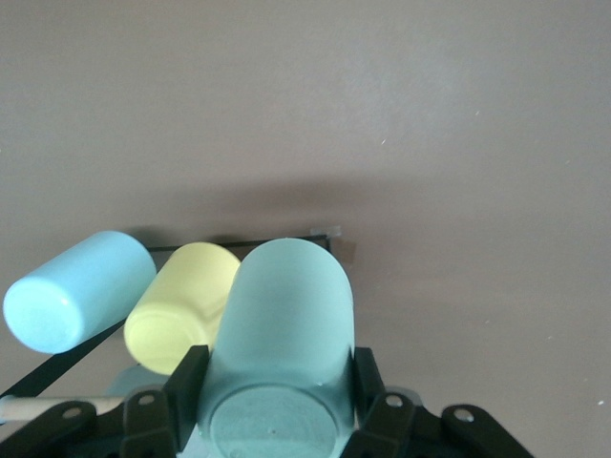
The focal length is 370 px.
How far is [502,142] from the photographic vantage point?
13.47 inches

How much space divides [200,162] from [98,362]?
0.272m

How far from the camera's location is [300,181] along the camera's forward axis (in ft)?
1.196

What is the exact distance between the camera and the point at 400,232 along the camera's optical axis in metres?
0.369

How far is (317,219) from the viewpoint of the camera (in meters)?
0.372

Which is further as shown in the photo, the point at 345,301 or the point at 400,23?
the point at 400,23

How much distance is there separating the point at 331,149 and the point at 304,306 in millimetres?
237

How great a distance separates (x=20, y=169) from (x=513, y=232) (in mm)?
507

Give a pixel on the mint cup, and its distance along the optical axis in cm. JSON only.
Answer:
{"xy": [282, 339], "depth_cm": 12.8}

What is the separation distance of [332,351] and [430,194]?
26.4 centimetres

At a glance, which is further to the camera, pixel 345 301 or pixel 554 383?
pixel 554 383

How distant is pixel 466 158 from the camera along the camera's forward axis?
1.142ft

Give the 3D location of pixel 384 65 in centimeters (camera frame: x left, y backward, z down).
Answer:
(-6.9, -33.3, -15.0)

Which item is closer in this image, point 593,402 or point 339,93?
point 339,93

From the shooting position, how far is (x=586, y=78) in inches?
12.76

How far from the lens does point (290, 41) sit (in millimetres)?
334

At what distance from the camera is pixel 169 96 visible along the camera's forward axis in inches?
13.92

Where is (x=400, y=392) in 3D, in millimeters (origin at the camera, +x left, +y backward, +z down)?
(-30, -118, 52)
